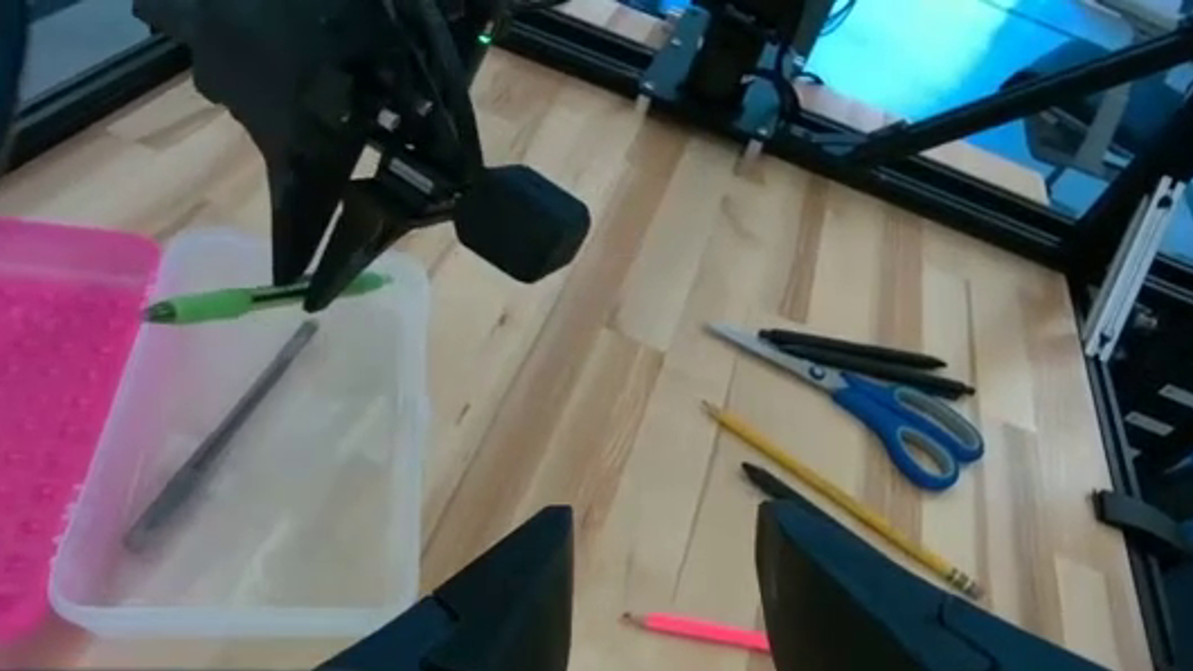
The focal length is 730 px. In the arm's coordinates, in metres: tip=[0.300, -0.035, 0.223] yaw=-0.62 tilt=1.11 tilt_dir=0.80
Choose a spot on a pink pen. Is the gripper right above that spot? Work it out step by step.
Pink pen: at (667, 622)
Spot straight below the gripper: below the picture
Offset right in the picture ≈ 0.084 m
Offset up in the picture ≈ 0.101 m
Picture right, in the arm's axes = (cos(yaw), sin(yaw)) = (cos(-0.62), sin(-0.62)) = (0.814, -0.581)
Picture up, in the arm's axes = (-sin(yaw), cos(yaw)) = (0.581, 0.814)
Move = offset right × picture right + offset up × picture up = 0.084 × (0.814, -0.581) + 0.101 × (0.581, 0.814) = (0.127, 0.033) m
Goal = tip + move = (0.300, -0.035) + (0.127, 0.033) = (0.427, -0.002) m
Length of the move = √(0.127² + 0.033²) = 0.131 m
Lined up (within 0.02 m)? 0.131 ≥ 0.02, so no
